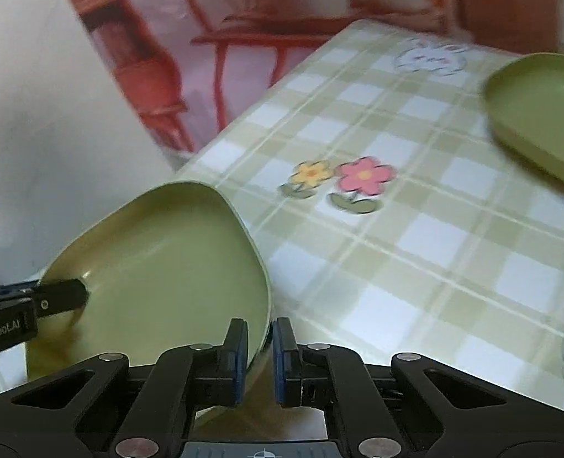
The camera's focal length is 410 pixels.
- camera range to the counter seen at [444, 241] (millimetres): 271
- the spot at pixel [251, 73] to the counter seen at [444, 241] dist (millimetres): 562
- depth gap the spot at pixel [43, 103] vs the spot at pixel [251, 73] (millimetres): 231
